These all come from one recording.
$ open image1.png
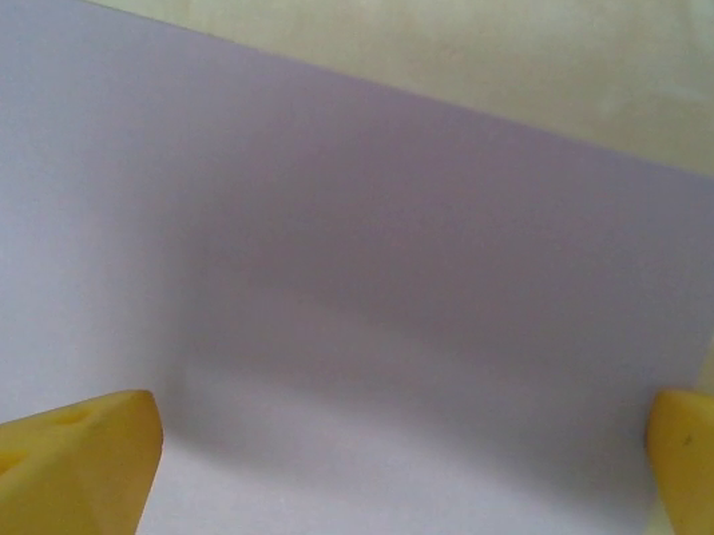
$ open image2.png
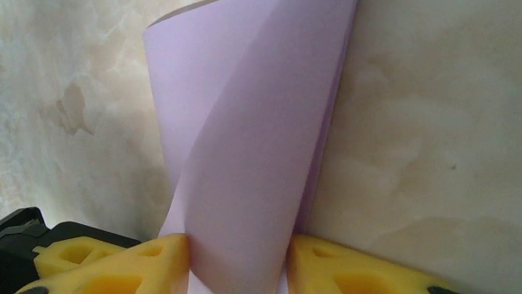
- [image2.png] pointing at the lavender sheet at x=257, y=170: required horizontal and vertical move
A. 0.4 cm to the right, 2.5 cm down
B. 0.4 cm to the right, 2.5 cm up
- B
